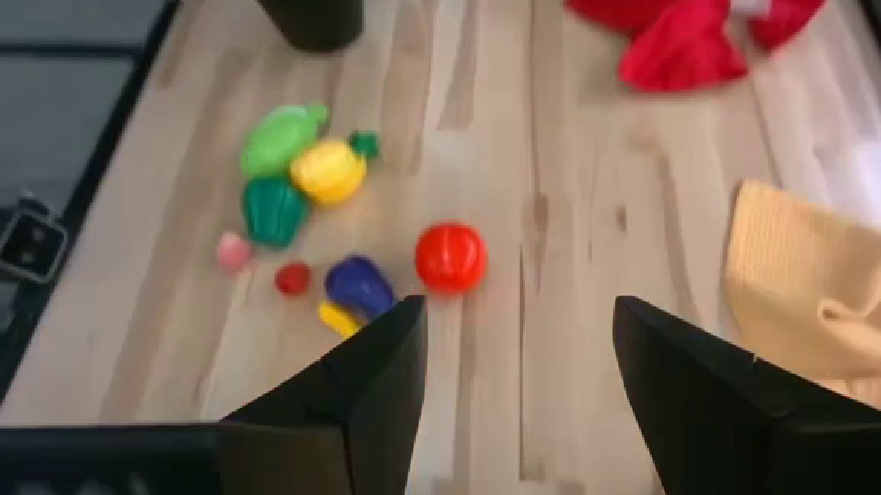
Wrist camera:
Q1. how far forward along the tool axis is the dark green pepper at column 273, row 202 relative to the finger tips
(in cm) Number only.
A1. 26.0

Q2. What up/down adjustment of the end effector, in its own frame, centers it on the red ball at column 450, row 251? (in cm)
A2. down by 8.3

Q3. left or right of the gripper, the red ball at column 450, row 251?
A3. left

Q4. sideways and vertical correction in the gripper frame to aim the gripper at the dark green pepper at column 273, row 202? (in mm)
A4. left by 169, down by 55

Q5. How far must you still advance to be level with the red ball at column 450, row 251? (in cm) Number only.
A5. 23.3

